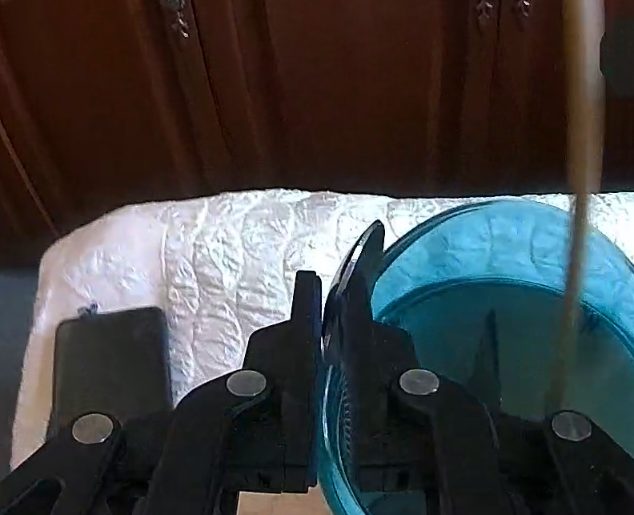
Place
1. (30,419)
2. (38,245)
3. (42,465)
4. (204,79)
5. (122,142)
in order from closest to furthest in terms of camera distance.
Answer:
(42,465) → (30,419) → (204,79) → (122,142) → (38,245)

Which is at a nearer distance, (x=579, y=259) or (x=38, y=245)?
(x=579, y=259)

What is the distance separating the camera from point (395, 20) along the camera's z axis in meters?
0.570

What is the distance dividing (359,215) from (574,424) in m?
0.221

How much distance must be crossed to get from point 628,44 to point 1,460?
3.455 feet

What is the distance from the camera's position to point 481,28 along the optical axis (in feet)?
1.861

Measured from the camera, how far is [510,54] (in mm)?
593

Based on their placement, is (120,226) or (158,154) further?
(158,154)

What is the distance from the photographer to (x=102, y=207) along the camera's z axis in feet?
2.762

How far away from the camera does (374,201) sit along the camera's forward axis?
292 mm

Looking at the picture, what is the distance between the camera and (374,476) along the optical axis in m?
0.072

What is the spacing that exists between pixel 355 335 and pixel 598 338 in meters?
0.109

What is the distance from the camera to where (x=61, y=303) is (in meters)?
0.302

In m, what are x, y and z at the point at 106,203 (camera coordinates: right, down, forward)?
(-0.382, -0.088, 0.834)

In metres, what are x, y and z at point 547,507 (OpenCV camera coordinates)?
(0.034, 0.039, 0.062)

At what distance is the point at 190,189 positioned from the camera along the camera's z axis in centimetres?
79.9

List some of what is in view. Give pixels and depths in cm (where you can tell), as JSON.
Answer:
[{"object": "black phone", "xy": [109, 368], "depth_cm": 26.6}, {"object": "blue glass bowl", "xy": [611, 288]}, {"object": "metal spoon", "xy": [367, 249]}, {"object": "white quilted cloth", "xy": [213, 255], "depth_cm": 28.7}]

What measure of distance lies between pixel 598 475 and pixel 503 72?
66.0 centimetres
